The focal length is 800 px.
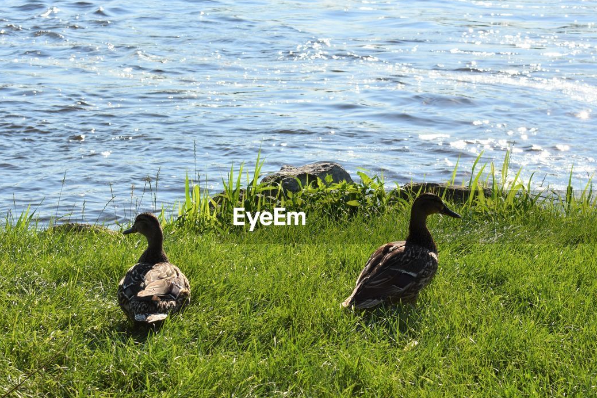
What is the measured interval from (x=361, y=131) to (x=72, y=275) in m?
7.96

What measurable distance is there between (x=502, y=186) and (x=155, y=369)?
4569mm

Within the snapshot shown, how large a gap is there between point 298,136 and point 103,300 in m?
7.49

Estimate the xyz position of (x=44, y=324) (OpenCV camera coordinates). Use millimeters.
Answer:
(-1650, 814, 5231)

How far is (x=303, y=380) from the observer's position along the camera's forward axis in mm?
4706

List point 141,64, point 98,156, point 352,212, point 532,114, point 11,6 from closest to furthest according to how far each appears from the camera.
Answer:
point 352,212 → point 98,156 → point 532,114 → point 141,64 → point 11,6

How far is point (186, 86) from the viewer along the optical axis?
1574 centimetres

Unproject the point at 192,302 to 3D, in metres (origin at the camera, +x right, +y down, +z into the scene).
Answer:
(-0.76, 0.74, 5.70)

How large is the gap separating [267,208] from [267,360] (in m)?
3.23

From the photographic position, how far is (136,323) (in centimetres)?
526

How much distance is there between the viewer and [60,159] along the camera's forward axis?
11.8 m

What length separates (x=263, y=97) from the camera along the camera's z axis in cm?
1501

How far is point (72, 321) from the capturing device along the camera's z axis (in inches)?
210

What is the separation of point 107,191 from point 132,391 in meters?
6.28

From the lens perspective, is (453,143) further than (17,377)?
Yes

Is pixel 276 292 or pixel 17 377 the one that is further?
pixel 276 292

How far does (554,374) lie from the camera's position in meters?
4.84

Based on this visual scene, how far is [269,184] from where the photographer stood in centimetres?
840

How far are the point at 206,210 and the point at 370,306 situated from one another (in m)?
2.84

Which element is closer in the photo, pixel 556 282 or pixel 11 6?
pixel 556 282

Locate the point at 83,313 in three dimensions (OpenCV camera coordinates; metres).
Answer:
(-1.45, 0.77, 5.43)

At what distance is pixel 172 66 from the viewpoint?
1711 cm

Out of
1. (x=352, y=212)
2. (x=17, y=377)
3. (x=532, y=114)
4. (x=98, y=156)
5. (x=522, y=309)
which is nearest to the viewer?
(x=17, y=377)
